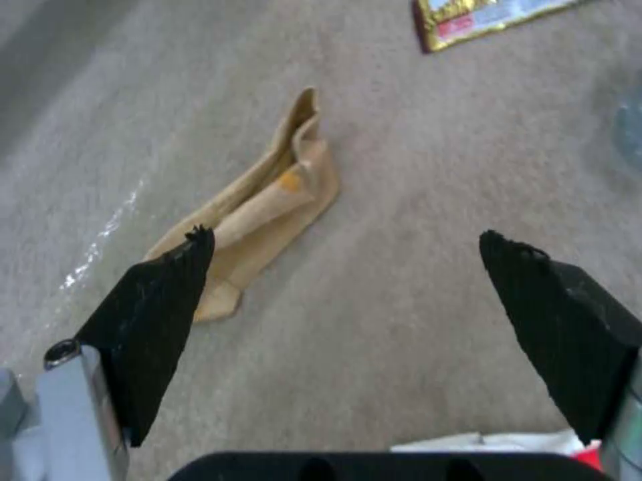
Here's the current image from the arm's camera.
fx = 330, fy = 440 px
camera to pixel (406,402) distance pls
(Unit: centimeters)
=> 24.6
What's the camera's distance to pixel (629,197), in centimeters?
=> 26.1
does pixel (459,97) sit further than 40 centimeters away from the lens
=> No
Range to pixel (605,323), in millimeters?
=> 72
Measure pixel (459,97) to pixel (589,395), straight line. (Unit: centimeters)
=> 26.3
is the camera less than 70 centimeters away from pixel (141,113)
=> Yes
